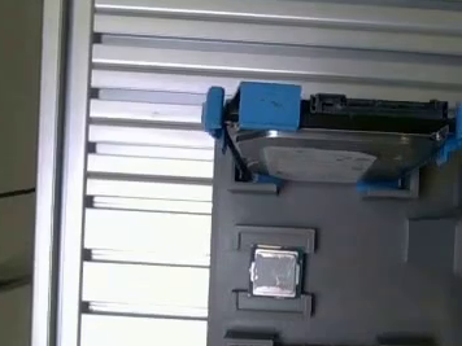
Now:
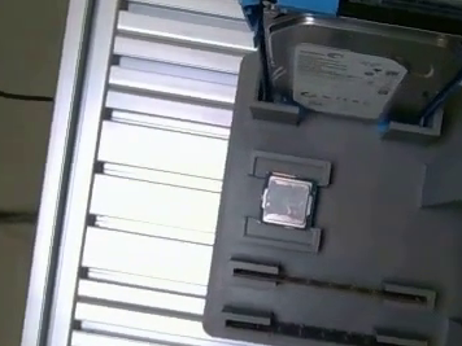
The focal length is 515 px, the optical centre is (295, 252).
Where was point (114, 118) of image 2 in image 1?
[96, 204]
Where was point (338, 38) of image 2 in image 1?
[304, 142]
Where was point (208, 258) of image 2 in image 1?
[203, 333]
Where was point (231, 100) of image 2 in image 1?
[210, 176]
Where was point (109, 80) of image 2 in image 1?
[87, 169]
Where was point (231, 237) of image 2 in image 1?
[224, 312]
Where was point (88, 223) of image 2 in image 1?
[82, 310]
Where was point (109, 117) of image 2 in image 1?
[91, 204]
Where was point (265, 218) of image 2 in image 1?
[255, 291]
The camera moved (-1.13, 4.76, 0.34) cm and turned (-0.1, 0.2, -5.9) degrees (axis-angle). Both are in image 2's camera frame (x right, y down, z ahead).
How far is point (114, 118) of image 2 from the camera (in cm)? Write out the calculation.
Same point in image 1: (96, 204)
Lens distortion: small
Corrected for the turn = (96, 204) rotated by (0.1, -0.2, 5.9) degrees = (100, 183)
Disparity in y = 183 - 118 = 65 px
Pixels from centre = 183 - 252 = -69 px
Depth = (focal length * move down - pixels from centre * move ahead) / disparity = (515 * 4.76 - (-69) * 0.34) / 65 = (2451.4 - (-23.46)) / 65 = 2474.86 / 65 = 38.1 cm
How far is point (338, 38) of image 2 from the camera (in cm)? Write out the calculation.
Same point in image 1: (304, 142)
Lens distortion: small
Corrected for the turn = (304, 142) rotated by (0.1, -0.2, 5.9) degrees = (314, 142)
Disparity in y = 142 - 38 = 104 px
Pixels from centre = 142 - 252 = -110 px
Depth = (focal length * move down - pixels from centre * move ahead) / disparity = (515 * 4.76 - (-110) * 0.34) / 104 = (2451.4 - (-37.4)) / 104 = 2488.8 / 104 = 23.9 cm
